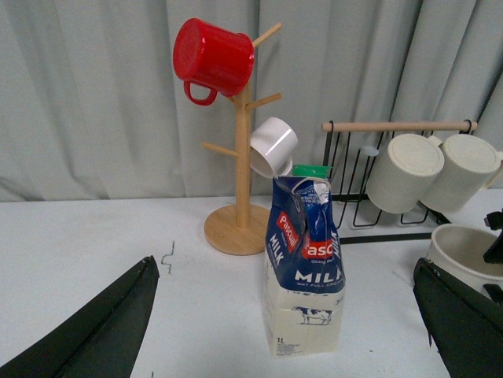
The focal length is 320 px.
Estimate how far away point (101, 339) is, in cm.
6.9
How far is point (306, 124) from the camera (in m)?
0.52
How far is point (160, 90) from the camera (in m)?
0.48
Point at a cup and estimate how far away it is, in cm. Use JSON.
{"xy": [214, 58], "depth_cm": 33.5}
